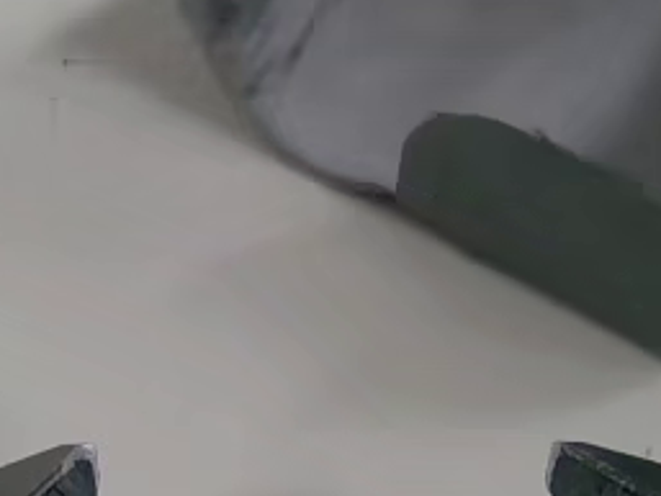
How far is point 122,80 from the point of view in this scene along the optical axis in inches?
7.73

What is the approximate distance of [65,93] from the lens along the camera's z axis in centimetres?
19.4

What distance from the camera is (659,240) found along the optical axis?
15.1 cm

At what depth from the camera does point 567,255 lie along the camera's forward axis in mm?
163

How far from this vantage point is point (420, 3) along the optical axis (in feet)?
0.67

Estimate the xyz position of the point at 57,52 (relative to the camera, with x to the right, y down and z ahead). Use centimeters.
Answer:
(-5.3, -3.8, 20.1)

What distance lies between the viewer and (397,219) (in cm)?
17.9

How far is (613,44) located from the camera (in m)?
0.20

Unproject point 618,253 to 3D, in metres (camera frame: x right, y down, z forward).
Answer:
(0.042, 0.001, 0.157)

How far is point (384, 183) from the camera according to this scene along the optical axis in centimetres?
18.2

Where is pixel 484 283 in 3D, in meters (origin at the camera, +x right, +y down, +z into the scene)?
(0.025, 0.006, 0.172)

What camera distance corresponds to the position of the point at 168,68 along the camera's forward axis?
0.652 ft

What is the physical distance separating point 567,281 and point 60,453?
95mm
